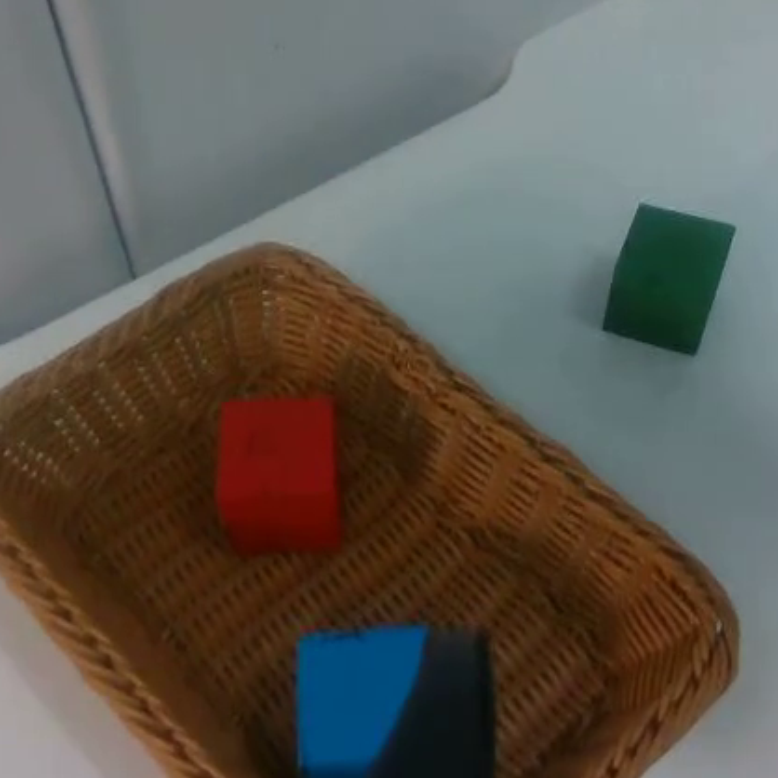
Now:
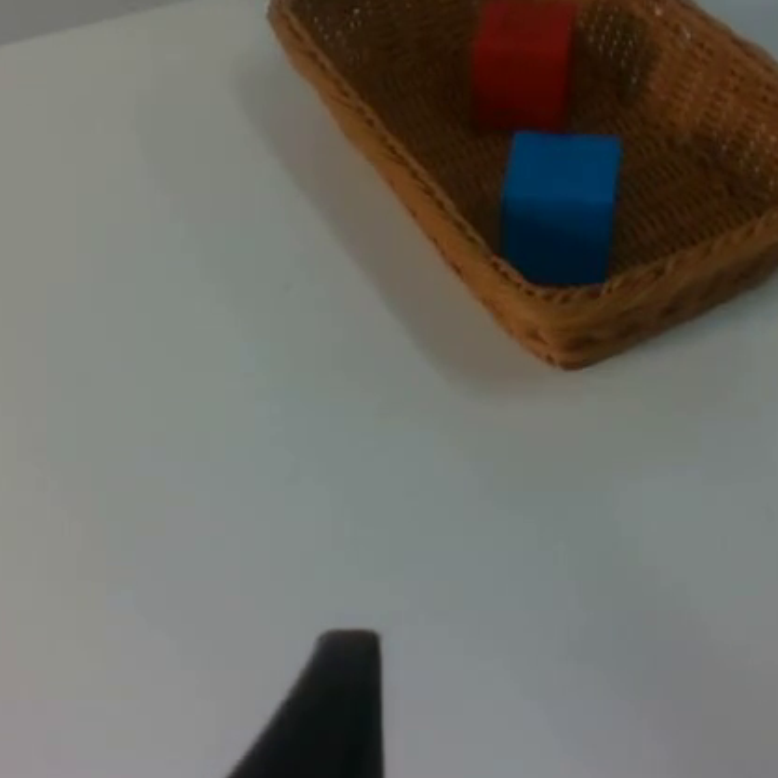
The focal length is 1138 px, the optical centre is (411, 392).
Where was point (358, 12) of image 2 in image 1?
[61, 425]
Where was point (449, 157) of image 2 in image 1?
[212, 606]
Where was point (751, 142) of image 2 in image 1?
[565, 552]
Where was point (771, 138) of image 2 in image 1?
[589, 554]
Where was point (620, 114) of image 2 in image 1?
[405, 495]
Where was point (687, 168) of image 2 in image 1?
[497, 569]
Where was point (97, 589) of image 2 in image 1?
out of view
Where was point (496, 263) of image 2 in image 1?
out of view
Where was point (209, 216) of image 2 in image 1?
out of view
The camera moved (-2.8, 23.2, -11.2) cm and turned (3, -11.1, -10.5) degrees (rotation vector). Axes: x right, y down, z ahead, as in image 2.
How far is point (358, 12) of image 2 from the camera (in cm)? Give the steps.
In image 1: (61, 425)
Lens distortion: small
Corrected for the turn = (61, 425) rotated by (-3, 11.1, 10.5) degrees = (285, 440)
Disparity in y = 440 − 12 = 428 px
Pixels from centre = 440 − 392 = 48 px
Depth = (focal length × move down − pixels from centre × move ahead) ÷ disparity = (1138 × 23.2 − 48 × (-11.2)) ÷ 428 = (26401.6 − (-537.6)) ÷ 428 = 26939.2 ÷ 428 = 62.9 cm
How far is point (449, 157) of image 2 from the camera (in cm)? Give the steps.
In image 1: (212, 606)
Lens distortion: small
Corrected for the turn = (212, 606) rotated by (-3, 11.1, 10.5) degrees = (392, 644)
Disparity in y = 644 − 157 = 487 px
Pixels from centre = 644 − 392 = 252 px
Depth = (focal length × move down − pixels from centre × move ahead) ÷ disparity = (1138 × 23.2 − 252 × (-11.2)) ÷ 487 = (26401.6 − (-2822.4)) ÷ 487 = 29224 ÷ 487 = 60.0 cm
